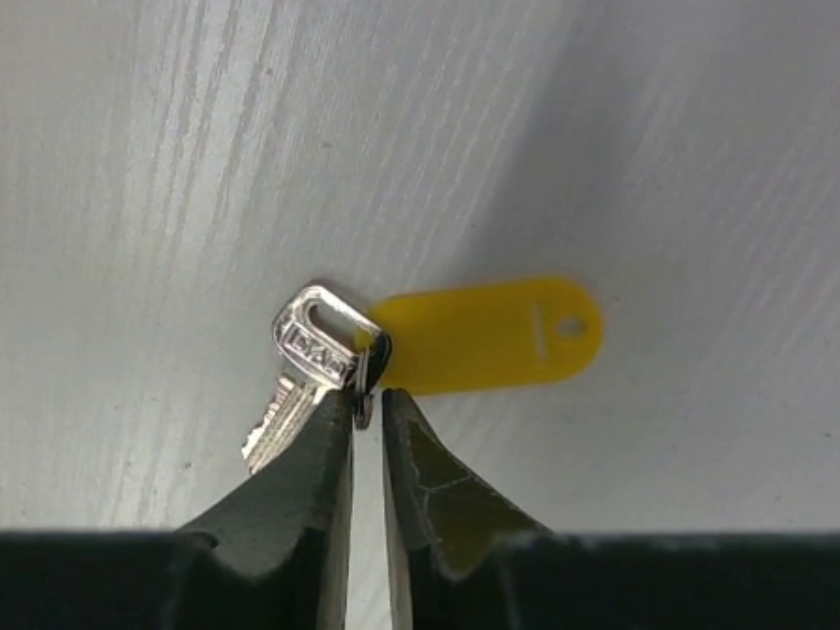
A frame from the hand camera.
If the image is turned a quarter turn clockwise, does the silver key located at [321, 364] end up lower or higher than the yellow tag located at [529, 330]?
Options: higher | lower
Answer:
higher
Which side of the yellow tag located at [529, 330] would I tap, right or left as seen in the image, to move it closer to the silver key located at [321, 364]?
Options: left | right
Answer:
right
